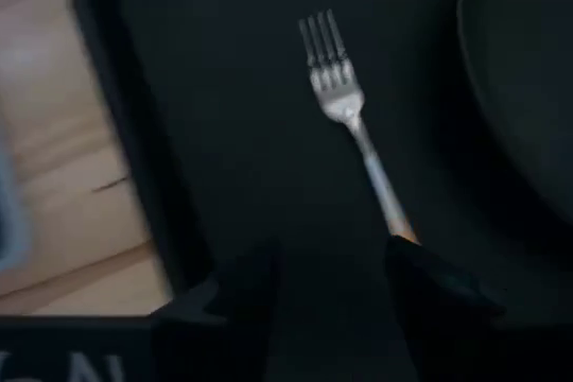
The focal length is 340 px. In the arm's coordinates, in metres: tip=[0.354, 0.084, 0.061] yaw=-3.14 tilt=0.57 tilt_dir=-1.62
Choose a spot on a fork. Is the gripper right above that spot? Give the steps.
Fork: pixel (337, 85)
Where the gripper would land: (322, 260)
Error right in the picture ~ 0.009 m
Error up in the picture ~ 0.093 m
Picture right, in the arm's axes = (cos(yaw), sin(yaw)) = (cos(-3.14), sin(-3.14)) = (-1.000, -0.002)
Picture up, in the arm's axes = (-sin(yaw), cos(yaw)) = (0.002, -1.000)
Move = error right * picture right + error up * picture up = 0.009 * (-1.000, -0.002) + 0.093 * (0.002, -1.000) = (-0.009, -0.093) m
New position = tip + move = (0.354, 0.084) + (-0.009, -0.093) = (0.345, -0.009) m
Length of the move = sqrt((-0.009)**2 + (-0.093)**2) = 0.093 m
Lined up (within 0.02 m)? 0.093 >= 0.02, so no
